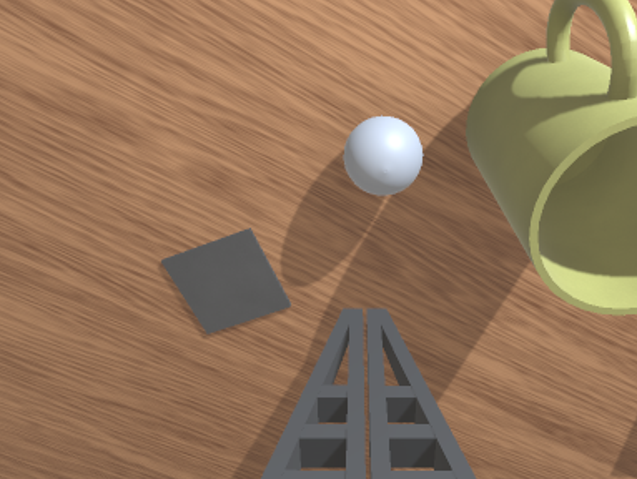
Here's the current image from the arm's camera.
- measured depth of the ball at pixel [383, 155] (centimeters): 25
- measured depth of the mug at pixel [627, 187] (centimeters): 25
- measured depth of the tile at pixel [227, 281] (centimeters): 34
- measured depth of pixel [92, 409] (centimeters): 40
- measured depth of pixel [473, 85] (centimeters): 27
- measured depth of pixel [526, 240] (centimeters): 19
